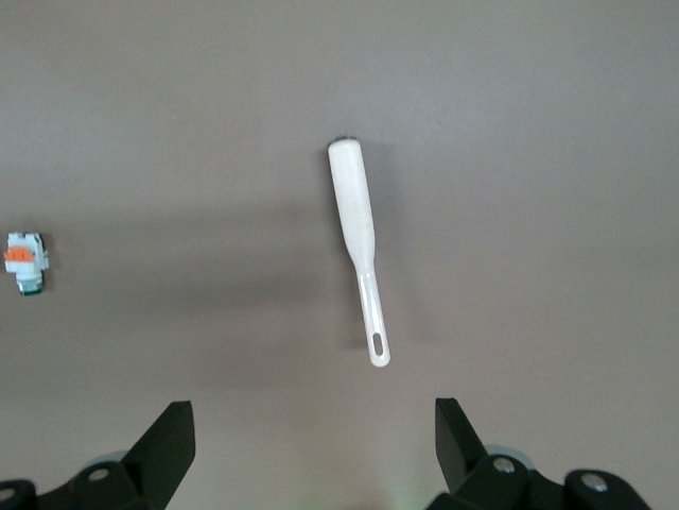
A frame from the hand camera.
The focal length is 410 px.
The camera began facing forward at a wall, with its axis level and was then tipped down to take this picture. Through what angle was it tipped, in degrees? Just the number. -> 76
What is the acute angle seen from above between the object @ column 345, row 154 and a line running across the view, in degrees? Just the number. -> 80
